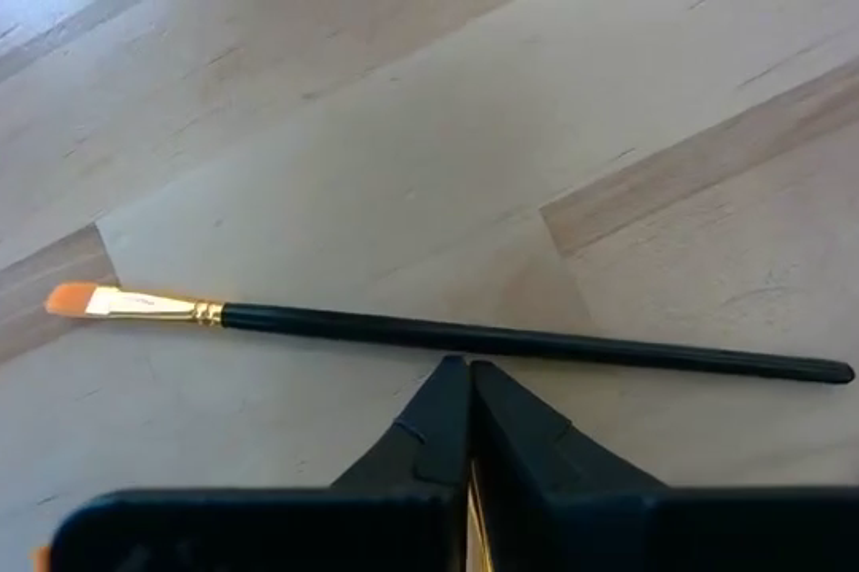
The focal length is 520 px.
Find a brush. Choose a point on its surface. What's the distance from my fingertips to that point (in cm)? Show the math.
Where the fingertips would meet: pixel (467, 380), depth: about 11.0 cm
Brush: pixel (447, 332), depth: about 11.0 cm
Forward = object depth - fingertip depth = 11.0 - 11.0 = 0.0 cm
Right of the fingertips: about -0.4 cm
Down from the fingertips: about -1.0 cm
Distance = sqrt(forward^2 + right^2 + down^2) = sqrt(0.0^2 + (-0.4)^2 + (-1.0)^2) = 1.1 cm
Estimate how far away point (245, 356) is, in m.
0.12
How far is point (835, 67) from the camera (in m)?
0.10
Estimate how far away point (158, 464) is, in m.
0.12
